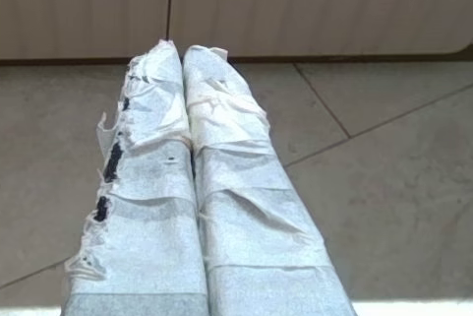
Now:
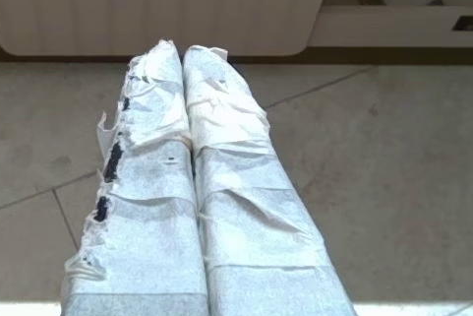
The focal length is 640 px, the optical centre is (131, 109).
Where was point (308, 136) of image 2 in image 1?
[472, 132]
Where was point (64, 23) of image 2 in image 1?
[238, 24]
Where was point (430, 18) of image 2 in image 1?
out of view
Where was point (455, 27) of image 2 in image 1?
out of view
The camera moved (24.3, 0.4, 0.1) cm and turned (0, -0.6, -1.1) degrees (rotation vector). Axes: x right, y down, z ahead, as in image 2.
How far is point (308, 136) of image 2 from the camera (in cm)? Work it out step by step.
Match in image 1: (472, 132)
Lens distortion: small
Without the rotation = (472, 132) rotated by (0, 0.6, 1.1) degrees = (480, 139)
Parallax in x = 480 − 308 = 172 px
Pixels from centre = 480 − 131 = 349 px
Depth = (focal length × move right − pixels from centre × move ahead) / parallax = (640 × 24.3 − 349 × 0.1) / 172 = (15552 − 34.9) / 172 = 15517.1 / 172 = 90.2 cm
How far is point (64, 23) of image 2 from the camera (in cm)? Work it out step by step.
Match in image 1: (238, 24)
Lens distortion: small
Without the rotation = (238, 24) rotated by (0, 0.6, 1.1) degrees = (247, 26)
Parallax in x = 247 − 64 = 183 px
Pixels from centre = 247 − 131 = 116 px
Depth = (focal length × move right − pixels from centre × move ahead) / parallax = (640 × 24.3 − 116 × 0.1) / 183 = (15552 − 11.6) / 183 = 15540.4 / 183 = 84.9 cm
